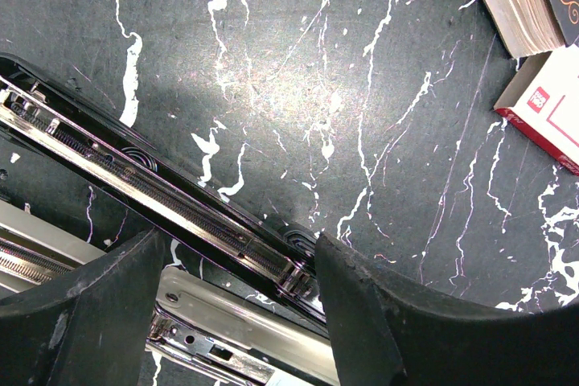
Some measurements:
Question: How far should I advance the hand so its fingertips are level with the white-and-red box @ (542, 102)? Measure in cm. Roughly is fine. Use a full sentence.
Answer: Along where the gripper points, the separation between its tips and the white-and-red box @ (542, 102) is 6 centimetres.

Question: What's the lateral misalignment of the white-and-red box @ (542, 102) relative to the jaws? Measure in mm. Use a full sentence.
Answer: Compared with the fingertips, the white-and-red box @ (542, 102) sits off to the side by 145 millimetres to the right.

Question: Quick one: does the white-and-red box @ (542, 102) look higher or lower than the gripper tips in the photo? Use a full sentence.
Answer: In the photo, the white-and-red box @ (542, 102) appears higher than the gripper tips.

